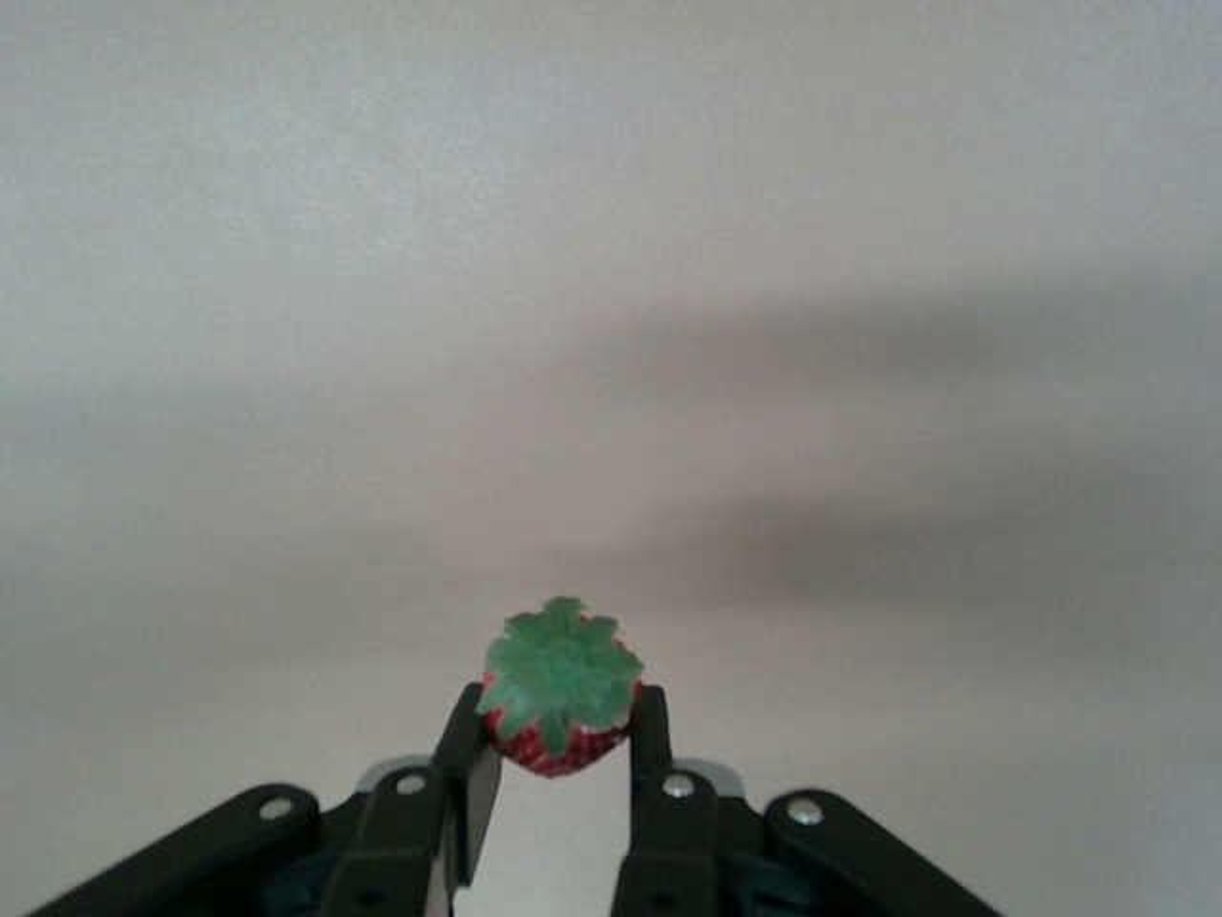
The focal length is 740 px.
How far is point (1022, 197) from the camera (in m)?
0.236
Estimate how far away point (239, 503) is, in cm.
28.8
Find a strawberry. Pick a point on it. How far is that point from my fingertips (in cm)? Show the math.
Where the fingertips would meet: at (567, 730), depth: about 16.4 cm
Strawberry: at (562, 682), depth: about 13.6 cm
Ahead = object depth - fingertip depth = 13.6 - 16.4 = -2.8 cm
Right of the fingertips: about 0.1 cm
Down from the fingertips: about -1.9 cm
Total distance = sqrt(ahead^2 + right^2 + down^2) = sqrt((-2.8)^2 + 0.1^2 + (-1.9)^2) = 3.4 cm
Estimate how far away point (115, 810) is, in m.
0.340
